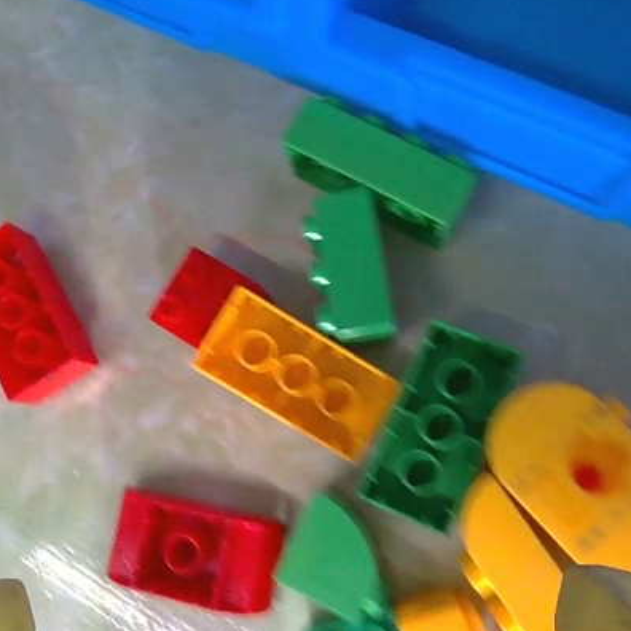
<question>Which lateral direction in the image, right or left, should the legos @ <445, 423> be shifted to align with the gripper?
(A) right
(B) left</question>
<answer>B</answer>
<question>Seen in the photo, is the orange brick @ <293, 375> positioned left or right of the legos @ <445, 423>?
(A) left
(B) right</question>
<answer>A</answer>
